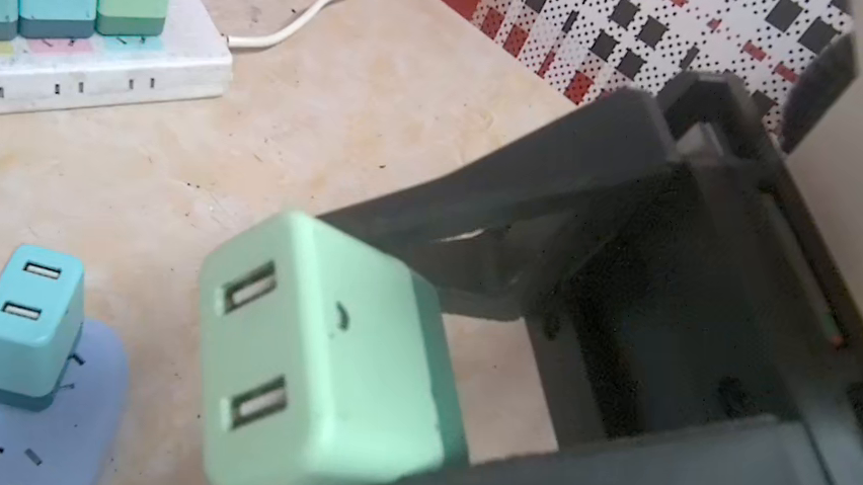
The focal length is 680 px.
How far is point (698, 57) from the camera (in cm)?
62.2
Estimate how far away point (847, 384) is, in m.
0.12
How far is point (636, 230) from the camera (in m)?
0.15
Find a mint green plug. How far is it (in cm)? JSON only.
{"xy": [323, 345], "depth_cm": 10.0}
